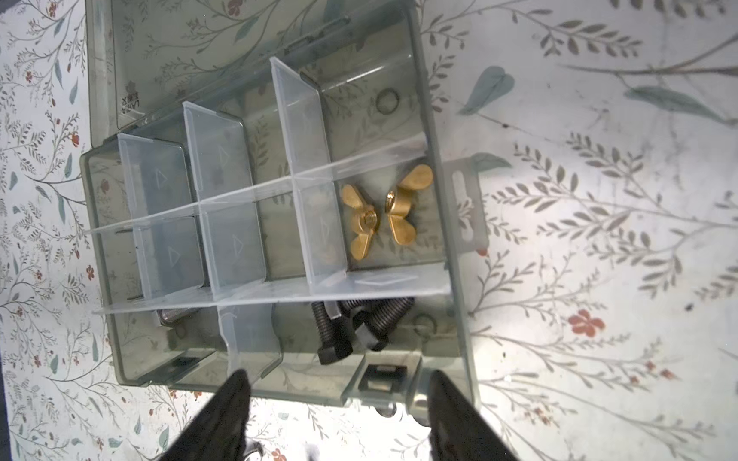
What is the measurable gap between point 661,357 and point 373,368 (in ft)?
0.494

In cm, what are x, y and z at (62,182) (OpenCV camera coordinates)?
(-38.7, -5.6, 32.3)

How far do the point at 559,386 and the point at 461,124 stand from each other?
0.506 ft

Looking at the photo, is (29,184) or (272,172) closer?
(272,172)

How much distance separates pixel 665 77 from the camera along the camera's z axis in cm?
15.4

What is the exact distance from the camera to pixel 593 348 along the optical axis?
6.87 inches

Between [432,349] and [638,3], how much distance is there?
0.205 meters

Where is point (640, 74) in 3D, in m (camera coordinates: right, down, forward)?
(0.133, -0.073, 0.156)

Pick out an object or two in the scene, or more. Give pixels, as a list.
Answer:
- organiser case [455, 281]

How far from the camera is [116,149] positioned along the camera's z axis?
0.226m

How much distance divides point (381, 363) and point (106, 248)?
25.9 cm

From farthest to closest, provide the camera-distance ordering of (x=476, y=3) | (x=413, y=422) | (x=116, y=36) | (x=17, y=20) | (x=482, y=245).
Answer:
(x=17, y=20), (x=116, y=36), (x=413, y=422), (x=476, y=3), (x=482, y=245)

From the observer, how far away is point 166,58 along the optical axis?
9.83 inches

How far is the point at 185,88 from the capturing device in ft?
0.805

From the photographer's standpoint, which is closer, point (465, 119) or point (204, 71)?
point (465, 119)

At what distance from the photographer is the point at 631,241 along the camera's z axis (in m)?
0.164

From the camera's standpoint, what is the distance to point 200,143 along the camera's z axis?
0.600 ft

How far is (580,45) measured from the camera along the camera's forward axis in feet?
0.530
